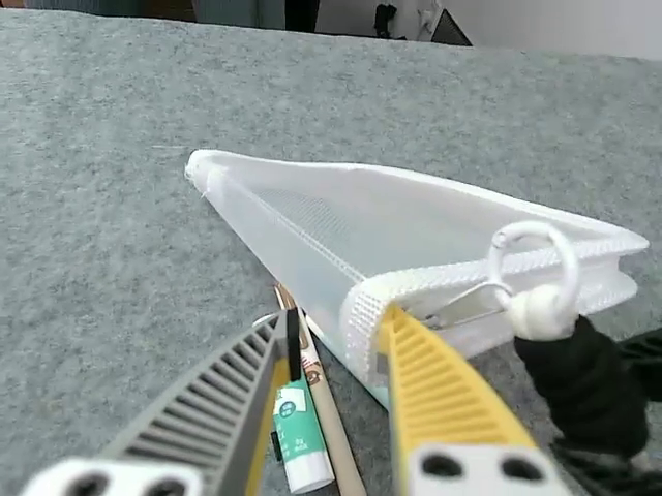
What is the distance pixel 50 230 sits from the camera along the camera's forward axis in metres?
0.274

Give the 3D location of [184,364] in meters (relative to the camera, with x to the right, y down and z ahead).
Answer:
(-0.069, 0.061, 0.240)

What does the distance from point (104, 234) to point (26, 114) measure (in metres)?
0.123

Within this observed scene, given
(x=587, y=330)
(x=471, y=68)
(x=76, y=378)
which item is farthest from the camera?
(x=471, y=68)

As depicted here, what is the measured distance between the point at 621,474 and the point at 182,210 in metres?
0.261

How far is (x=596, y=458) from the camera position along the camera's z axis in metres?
0.103

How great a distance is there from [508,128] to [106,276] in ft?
1.121

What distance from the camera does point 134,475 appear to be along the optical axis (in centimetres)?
7.0

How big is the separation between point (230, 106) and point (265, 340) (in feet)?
0.949

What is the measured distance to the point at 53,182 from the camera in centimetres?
29.6

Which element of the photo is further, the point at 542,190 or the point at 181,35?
the point at 181,35

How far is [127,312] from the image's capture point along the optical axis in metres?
0.252

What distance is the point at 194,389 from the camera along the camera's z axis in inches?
3.78

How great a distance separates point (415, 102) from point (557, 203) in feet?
0.471

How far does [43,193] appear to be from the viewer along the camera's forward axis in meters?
0.289

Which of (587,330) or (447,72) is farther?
(447,72)

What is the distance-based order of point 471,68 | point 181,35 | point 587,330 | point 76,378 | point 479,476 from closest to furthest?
point 479,476 → point 587,330 → point 76,378 → point 181,35 → point 471,68

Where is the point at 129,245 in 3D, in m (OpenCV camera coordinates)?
(-0.112, 0.001, 0.277)

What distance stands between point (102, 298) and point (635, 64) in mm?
588

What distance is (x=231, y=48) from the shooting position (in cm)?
41.5

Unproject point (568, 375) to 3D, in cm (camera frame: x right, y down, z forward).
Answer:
(5.4, 2.8, 10.2)

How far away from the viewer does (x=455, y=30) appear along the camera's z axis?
4.394 ft

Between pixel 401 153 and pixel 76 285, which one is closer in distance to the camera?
pixel 76 285
